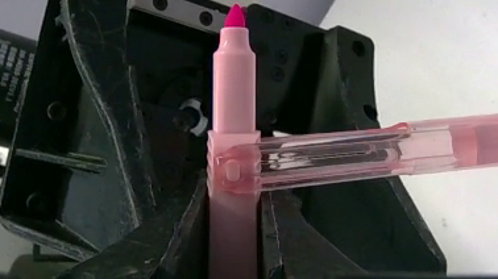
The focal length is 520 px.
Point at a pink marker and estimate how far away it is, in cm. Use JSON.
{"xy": [422, 148], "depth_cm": 12.2}
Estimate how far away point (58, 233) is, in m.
0.152
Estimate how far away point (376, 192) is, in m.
0.175
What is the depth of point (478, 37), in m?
0.538
